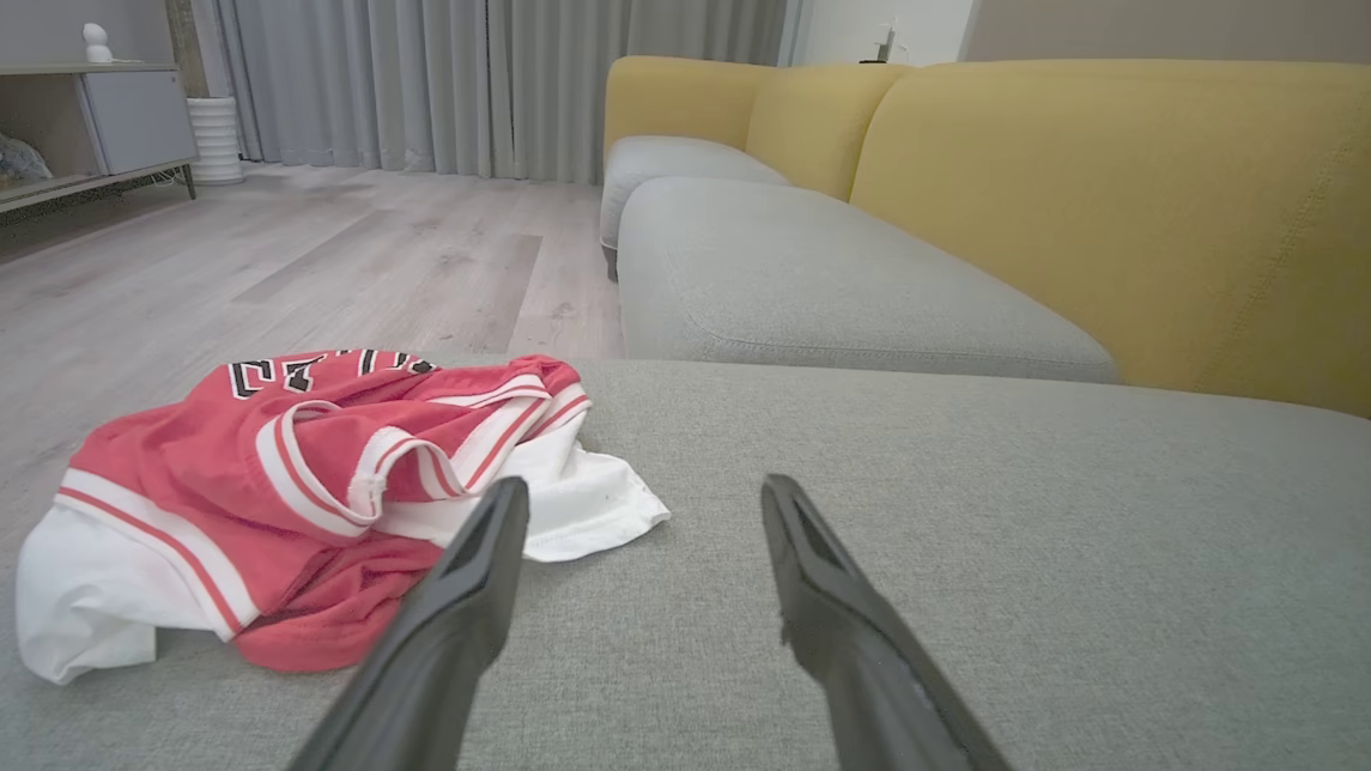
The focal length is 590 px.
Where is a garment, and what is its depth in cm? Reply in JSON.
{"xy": [264, 502], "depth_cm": 21.7}
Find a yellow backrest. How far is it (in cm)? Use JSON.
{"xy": [1174, 194], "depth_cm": 68.1}
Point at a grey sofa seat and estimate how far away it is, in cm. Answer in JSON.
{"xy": [769, 278], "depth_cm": 73.5}
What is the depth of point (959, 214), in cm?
109.9
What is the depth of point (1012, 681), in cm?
21.9
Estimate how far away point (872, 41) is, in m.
2.125
